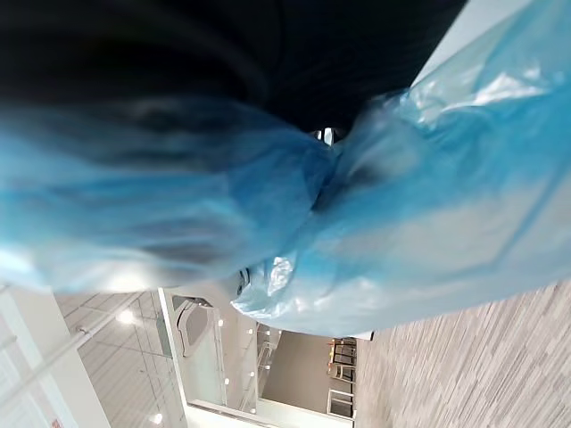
<question>For this image, determine the depth of the spot at <307, 127>. In cm, please.</question>
<answer>6.4</answer>
<question>Quick check: how far is the spot at <344, 147> from the spot at <307, 131>? In cm, please.</question>
<answer>1.1</answer>
<question>Not the pixel distance, the real one: how far is the spot at <503, 198> from the spot at <562, 354>? In cm, please.</question>
<answer>136.4</answer>
